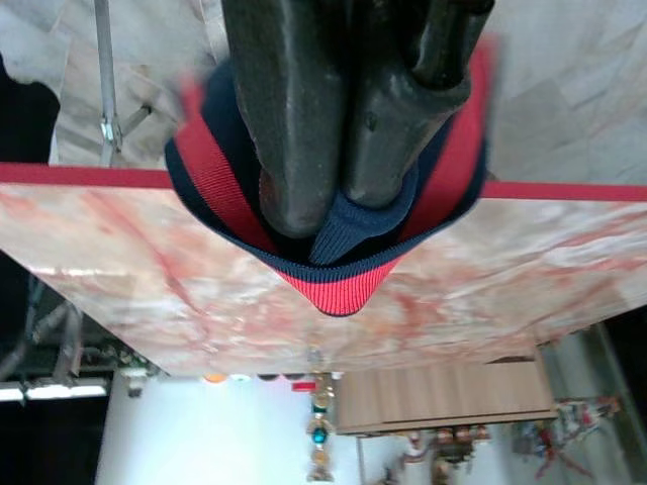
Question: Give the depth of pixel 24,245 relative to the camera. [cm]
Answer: 33 cm.

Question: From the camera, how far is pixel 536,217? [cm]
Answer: Pixel 536,217 sits about 32 cm away.

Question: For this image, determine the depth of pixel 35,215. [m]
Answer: Maybe 0.29 m.

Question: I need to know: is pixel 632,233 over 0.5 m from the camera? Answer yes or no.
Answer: no

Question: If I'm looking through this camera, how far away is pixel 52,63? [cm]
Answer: The depth is 107 cm.

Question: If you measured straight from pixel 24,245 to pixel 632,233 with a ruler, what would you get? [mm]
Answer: Just about 527 mm.

